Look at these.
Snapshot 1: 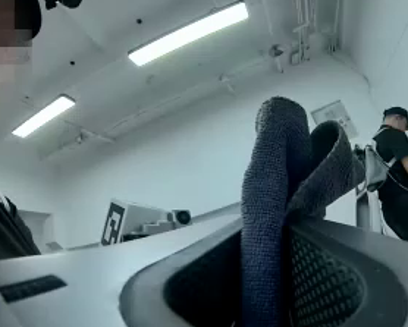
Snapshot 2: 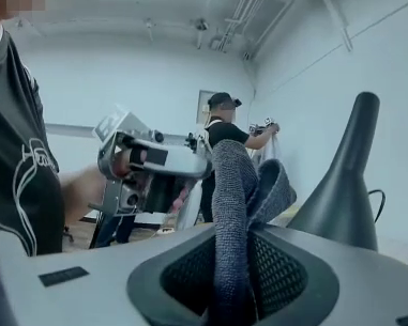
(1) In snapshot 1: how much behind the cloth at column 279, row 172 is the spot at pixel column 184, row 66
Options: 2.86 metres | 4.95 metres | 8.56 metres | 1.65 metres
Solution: 2.86 metres
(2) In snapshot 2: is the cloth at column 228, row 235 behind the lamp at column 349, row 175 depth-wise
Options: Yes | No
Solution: No
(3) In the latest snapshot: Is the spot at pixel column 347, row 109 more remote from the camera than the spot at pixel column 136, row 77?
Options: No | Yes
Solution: No
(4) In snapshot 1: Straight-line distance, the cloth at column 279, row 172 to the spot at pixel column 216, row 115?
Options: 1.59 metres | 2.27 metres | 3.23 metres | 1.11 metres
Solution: 3.23 metres
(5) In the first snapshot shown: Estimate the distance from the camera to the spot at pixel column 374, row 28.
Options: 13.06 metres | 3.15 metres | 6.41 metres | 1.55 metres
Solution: 1.55 metres
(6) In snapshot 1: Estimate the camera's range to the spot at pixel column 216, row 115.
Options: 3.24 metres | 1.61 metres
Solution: 3.24 metres
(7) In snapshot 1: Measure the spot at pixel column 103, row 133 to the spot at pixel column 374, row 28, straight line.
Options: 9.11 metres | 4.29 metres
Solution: 4.29 metres
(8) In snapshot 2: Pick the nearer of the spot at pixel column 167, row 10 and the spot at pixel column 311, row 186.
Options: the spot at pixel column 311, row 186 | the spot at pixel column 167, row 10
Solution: the spot at pixel column 311, row 186
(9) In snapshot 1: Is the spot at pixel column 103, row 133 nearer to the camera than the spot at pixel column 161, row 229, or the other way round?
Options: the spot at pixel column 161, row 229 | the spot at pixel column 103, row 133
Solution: the spot at pixel column 161, row 229
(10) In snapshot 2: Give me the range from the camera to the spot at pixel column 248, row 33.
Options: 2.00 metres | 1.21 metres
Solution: 2.00 metres
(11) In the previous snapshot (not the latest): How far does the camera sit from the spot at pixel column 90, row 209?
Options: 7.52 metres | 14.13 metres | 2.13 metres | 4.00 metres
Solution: 4.00 metres
